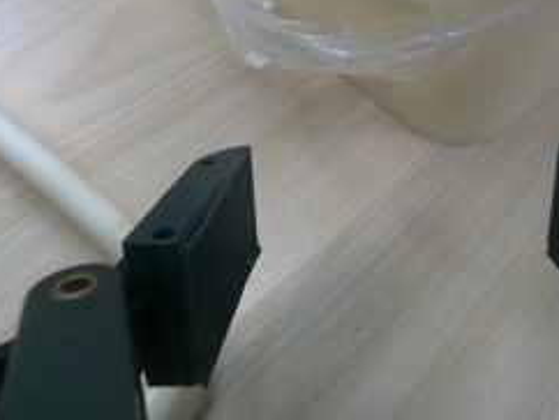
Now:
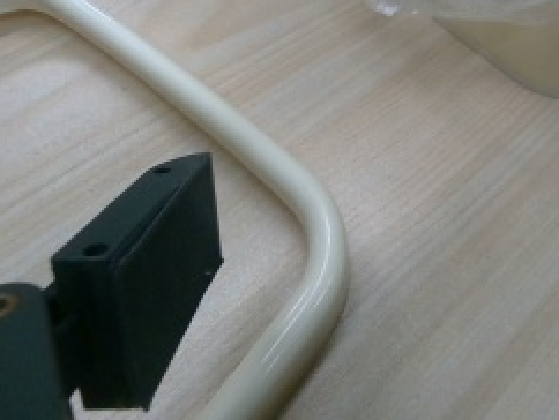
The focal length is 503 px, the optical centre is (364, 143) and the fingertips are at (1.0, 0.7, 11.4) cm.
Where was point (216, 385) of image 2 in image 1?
out of view
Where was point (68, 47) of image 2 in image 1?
out of view
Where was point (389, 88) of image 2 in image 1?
[270, 141]
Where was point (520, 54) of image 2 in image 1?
[407, 102]
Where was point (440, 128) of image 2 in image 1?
[322, 184]
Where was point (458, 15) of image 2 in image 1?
[328, 69]
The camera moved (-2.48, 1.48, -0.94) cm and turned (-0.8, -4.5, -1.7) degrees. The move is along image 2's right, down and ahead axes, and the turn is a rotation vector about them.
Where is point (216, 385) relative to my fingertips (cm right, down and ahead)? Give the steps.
Same point in image 1: out of view, so can't triangulate
Estimated depth ≈ 11.7 cm
Right of the camera = (x − centre x) × depth ÷ focal length = (216 − 364) × 11.7 ÷ 503 = -3.4 cm
Down from the camera = (y − centre y) × depth ÷ focal length = (385 − 143) × 11.7 ÷ 503 = 5.6 cm
From the fingertips = (right, down, depth) − fingertips = (-3.4, 5.6, 11.7) − (1.0, 0.7, 11.4) = (-4.4, 4.9, 0.3) cm
Is that point where the fingertips would close? no
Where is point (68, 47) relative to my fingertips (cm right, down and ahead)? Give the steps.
Same point in image 1: out of view, so can't triangulate
Estimated depth ≈ 16.7 cm
Right of the camera = (x − centre x) × depth ÷ focal length = (68 − 364) × 16.7 ÷ 503 = -9.8 cm
Down from the camera = (y − centre y) × depth ÷ focal length = (47 − 143) × 16.7 ÷ 503 = -3.2 cm
From the fingertips = (right, down, depth) − fingertips = (-9.8, -3.2, 16.7) − (1.0, 0.7, 11.4) = (-10.8, -3.9, 5.3) cm
Is that point where the fingertips would close? no
